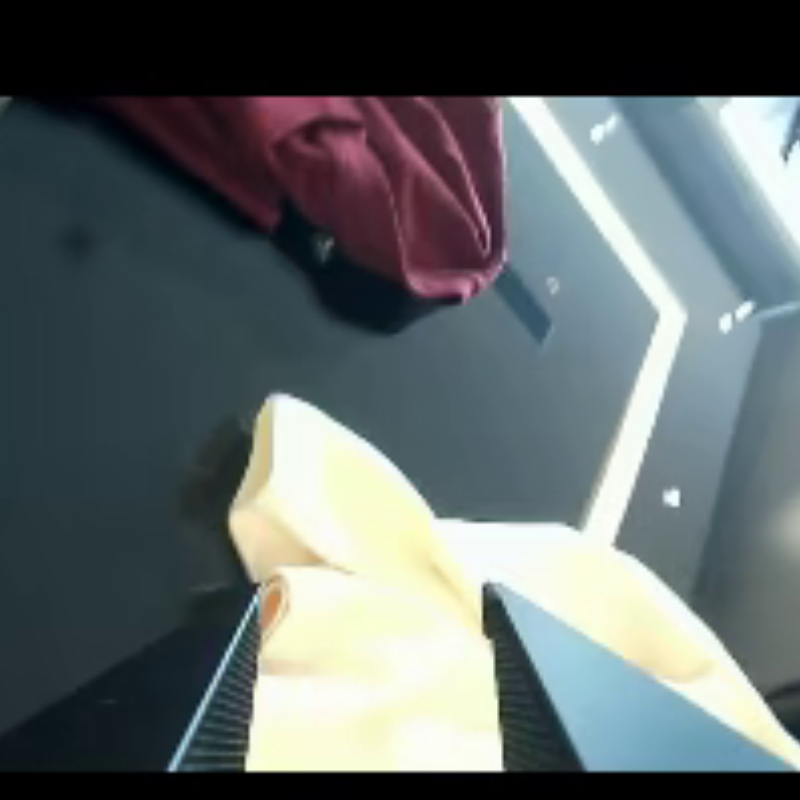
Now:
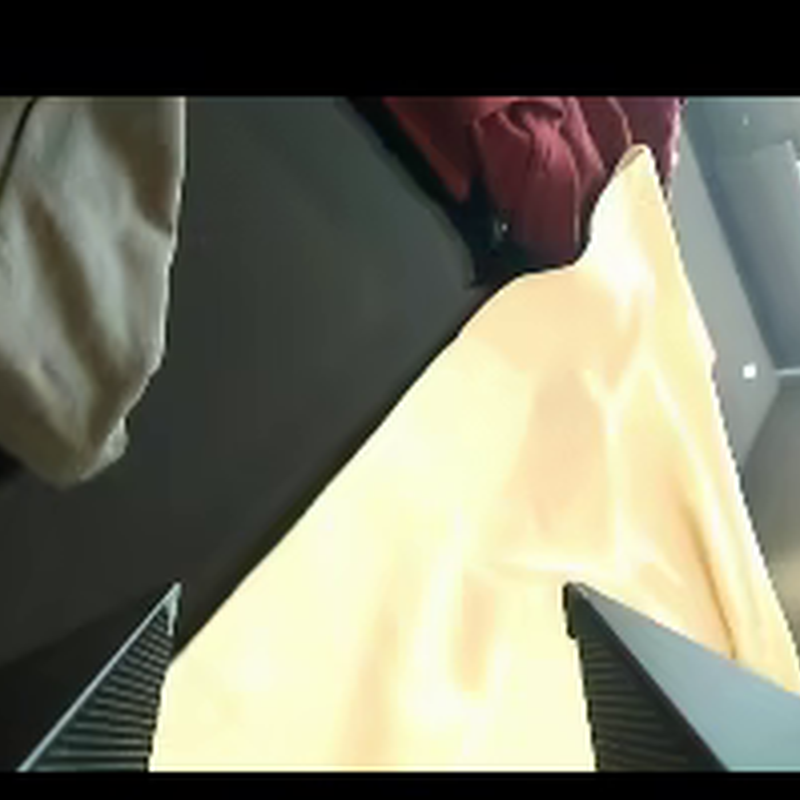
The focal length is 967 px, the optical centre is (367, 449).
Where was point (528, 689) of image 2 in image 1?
[441, 683]
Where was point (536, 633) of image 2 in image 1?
[439, 627]
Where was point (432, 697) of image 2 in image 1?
[332, 711]
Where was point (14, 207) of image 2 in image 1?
out of view
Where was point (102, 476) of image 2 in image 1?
out of view
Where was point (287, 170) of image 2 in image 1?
[78, 238]
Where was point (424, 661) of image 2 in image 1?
[317, 678]
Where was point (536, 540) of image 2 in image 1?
[422, 537]
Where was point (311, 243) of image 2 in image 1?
[117, 301]
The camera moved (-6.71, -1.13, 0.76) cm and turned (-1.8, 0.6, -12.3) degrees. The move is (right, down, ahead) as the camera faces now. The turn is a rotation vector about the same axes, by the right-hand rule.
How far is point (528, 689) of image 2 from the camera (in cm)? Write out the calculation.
Same point in image 1: (441, 683)
Lens distortion: small
With the camera's turn undone = (441, 683) rotated by (1.8, -0.6, 12.3) degrees = (382, 660)
Parallax in x = 382 - 528 = -146 px
Pixels from centre = 382 - 367 = 15 px
Depth = (focal length · move right - pixels from centre · move ahead) / parallax = (967 · (-6.71) - 15 · 0.76) / (-146) = (-6488.57 - 11.4) / (-146) = -6499.97 / (-146) = 44.5 cm
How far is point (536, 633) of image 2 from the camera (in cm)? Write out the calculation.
Same point in image 1: (439, 627)
Lens distortion: small
With the camera's turn undone = (439, 627) rotated by (1.8, -0.6, 12.3) degrees = (392, 606)
Parallax in x = 392 - 536 = -144 px
Pixels from centre = 392 - 367 = 25 px
Depth = (focal length · move right - pixels from centre · move ahead) / parallax = (967 · (-6.71) - 25 · 0.76) / (-144) = (-6488.57 - 19) / (-144) = -6507.57 / (-144) = 45.2 cm
